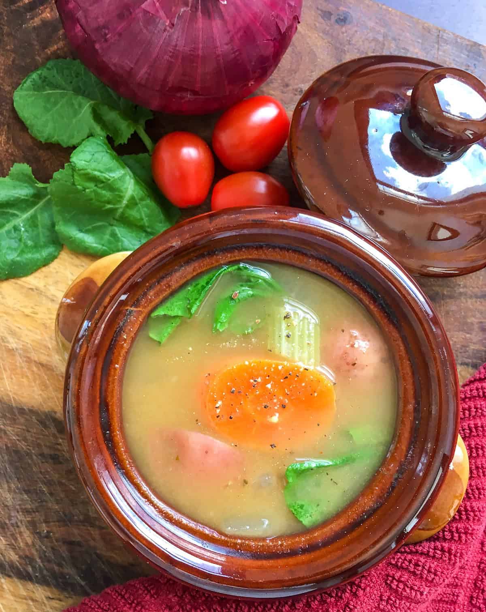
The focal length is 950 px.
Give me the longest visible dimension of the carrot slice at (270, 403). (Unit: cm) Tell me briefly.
Approximately 4.3 cm.

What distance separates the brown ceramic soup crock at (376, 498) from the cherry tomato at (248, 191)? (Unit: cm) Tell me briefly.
Just about 12.1 cm.

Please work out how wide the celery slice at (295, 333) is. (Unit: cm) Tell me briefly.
Around 1.9 cm across.

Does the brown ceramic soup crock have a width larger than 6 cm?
yes

